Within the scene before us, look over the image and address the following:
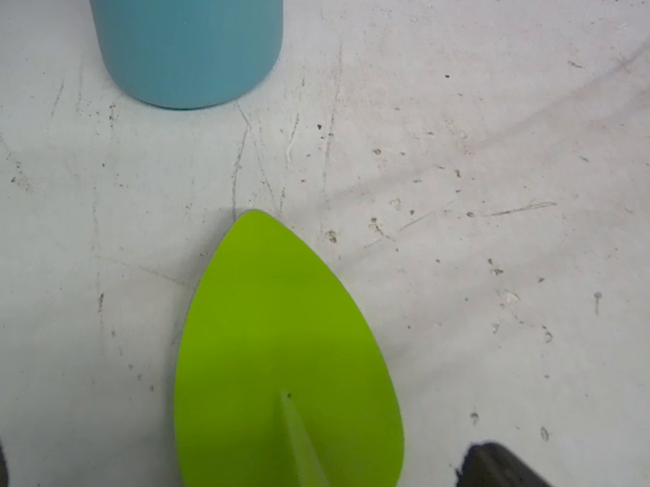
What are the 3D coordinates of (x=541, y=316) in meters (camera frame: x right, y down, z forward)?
(0.076, 0.024, 0.196)

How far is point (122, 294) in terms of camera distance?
6.78 inches

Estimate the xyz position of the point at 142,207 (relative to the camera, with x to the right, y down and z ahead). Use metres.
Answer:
(-0.079, -0.014, 0.194)

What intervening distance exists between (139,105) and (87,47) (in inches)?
2.39

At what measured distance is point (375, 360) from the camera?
16.7 centimetres

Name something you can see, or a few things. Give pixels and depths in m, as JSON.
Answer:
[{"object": "green trowel", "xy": [278, 354], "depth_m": 0.162}]

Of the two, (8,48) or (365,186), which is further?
(8,48)

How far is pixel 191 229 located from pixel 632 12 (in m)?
0.298

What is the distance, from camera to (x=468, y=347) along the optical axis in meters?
0.185

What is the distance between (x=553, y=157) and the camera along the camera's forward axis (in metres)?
0.242

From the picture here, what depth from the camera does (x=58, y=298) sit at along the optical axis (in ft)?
0.552

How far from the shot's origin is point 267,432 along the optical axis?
0.153 m

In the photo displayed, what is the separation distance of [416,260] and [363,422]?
0.067 m

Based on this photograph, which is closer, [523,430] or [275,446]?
[275,446]

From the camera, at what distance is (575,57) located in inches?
11.28

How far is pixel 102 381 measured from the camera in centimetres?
15.6

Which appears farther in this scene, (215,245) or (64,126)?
(64,126)

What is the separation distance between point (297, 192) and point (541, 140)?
0.400 feet
